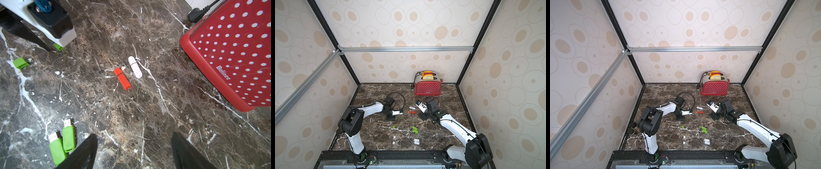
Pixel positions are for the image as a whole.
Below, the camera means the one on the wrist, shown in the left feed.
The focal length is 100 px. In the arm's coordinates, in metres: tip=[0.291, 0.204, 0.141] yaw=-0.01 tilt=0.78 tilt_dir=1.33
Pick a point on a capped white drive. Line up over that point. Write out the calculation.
Capped white drive: pixel (135, 67)
Where the gripper would land: (123, 124)
Error right in the image: about 0.025 m
Error up in the image: about 0.130 m
Image right, in the arm's axes = (cos(yaw), sin(yaw)) = (cos(-0.01), sin(-0.01)) = (1.000, -0.010)
Image up, in the arm's axes = (-sin(yaw), cos(yaw)) = (0.010, 1.000)
Move = error right * image right + error up * image up = 0.025 * (1.000, -0.010) + 0.130 * (0.010, 1.000) = (0.026, 0.130) m
Target = tip + move = (0.291, 0.204) + (0.026, 0.130) = (0.317, 0.334) m
Distance to move = sqrt(0.026^2 + 0.130^2) = 0.133 m
Lined up before the move (within 0.02 m)? 0.133 >= 0.02, so no
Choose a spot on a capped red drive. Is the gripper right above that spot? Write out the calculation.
Capped red drive: pixel (122, 78)
Where the gripper would land: (123, 124)
Error right in the image: about -0.008 m
Error up in the image: about 0.100 m
Image right, in the arm's axes = (cos(yaw), sin(yaw)) = (cos(-0.01), sin(-0.01)) = (1.000, -0.010)
Image up, in the arm's axes = (-sin(yaw), cos(yaw)) = (0.010, 1.000)
Move = error right * image right + error up * image up = -0.008 * (1.000, -0.010) + 0.100 * (0.010, 1.000) = (-0.007, 0.100) m
Target = tip + move = (0.291, 0.204) + (-0.007, 0.100) = (0.284, 0.304) m
Distance to move = sqrt((-0.007)^2 + 0.100^2) = 0.100 m
Lined up (within 0.02 m)? 0.100 >= 0.02, so no
